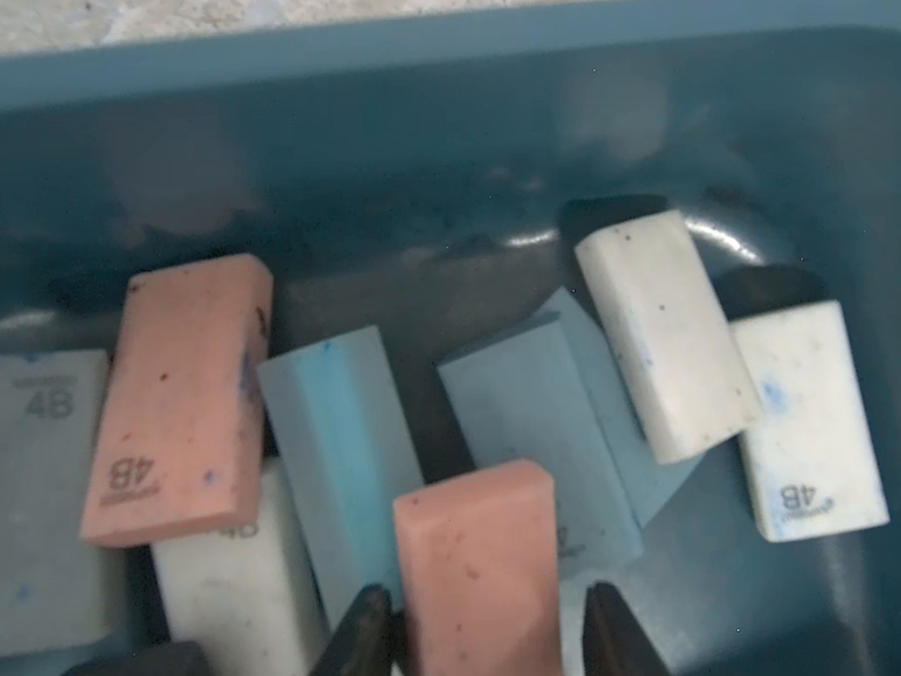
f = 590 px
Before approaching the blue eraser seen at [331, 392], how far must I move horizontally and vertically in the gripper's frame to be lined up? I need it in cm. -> It's 2.7 cm left and 2.7 cm up.
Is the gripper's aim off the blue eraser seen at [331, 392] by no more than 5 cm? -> yes
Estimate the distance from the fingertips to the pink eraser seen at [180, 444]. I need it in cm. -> Looks like 5.5 cm.
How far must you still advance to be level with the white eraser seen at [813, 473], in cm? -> About 2.9 cm.
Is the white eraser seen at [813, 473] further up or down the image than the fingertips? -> The white eraser seen at [813, 473] is further up in the image.
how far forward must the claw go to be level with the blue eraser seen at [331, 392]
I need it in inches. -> Approximately 0.6 in.
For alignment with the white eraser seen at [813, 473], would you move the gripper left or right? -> Hmm, right.
